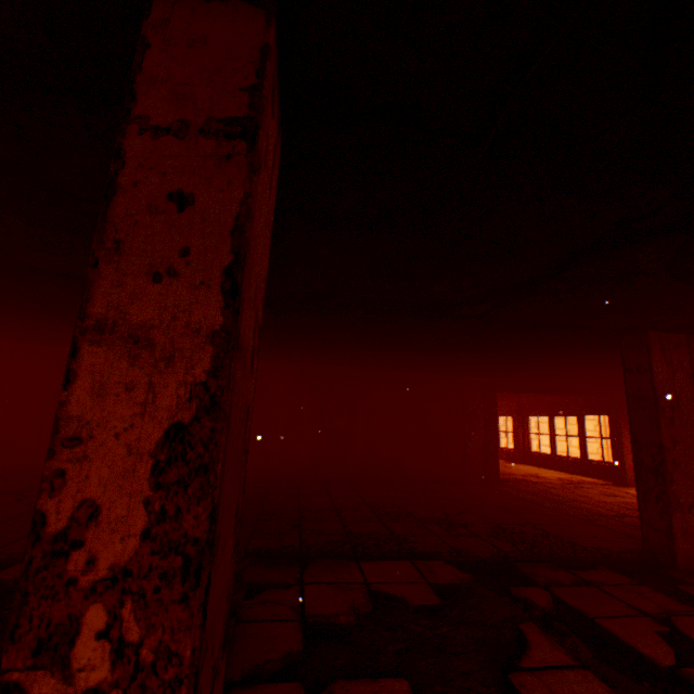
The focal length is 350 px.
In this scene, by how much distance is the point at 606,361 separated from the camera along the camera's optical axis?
6.47 m

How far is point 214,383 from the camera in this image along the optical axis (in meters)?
0.91

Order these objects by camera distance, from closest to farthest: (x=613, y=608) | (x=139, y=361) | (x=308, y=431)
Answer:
(x=139, y=361)
(x=613, y=608)
(x=308, y=431)

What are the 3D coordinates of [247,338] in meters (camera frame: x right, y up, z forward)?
(-0.33, 0.03, 1.15)

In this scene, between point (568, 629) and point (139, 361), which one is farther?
point (568, 629)

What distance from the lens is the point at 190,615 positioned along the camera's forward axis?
80cm

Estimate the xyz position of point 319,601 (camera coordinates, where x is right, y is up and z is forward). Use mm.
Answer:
(-212, -1952, 2664)

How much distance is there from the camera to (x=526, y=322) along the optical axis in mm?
4430

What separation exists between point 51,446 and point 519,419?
53.1 ft

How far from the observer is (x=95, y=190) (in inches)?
87.5

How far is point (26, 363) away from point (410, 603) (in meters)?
9.37

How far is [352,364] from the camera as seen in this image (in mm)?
8398

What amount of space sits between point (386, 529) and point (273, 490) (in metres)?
2.71

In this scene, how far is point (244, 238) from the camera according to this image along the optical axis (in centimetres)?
100

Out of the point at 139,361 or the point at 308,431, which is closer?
the point at 139,361

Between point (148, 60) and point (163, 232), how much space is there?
0.58m

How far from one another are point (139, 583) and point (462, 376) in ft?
30.2

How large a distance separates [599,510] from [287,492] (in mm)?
5566

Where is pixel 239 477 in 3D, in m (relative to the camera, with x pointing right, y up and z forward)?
(-0.38, -0.46, 1.21)

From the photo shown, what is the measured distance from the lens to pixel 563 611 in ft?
9.59

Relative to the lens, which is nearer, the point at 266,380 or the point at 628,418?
the point at 628,418

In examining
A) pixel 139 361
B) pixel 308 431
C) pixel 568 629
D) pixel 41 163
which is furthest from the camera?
pixel 308 431

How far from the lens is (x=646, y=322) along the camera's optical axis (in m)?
4.12
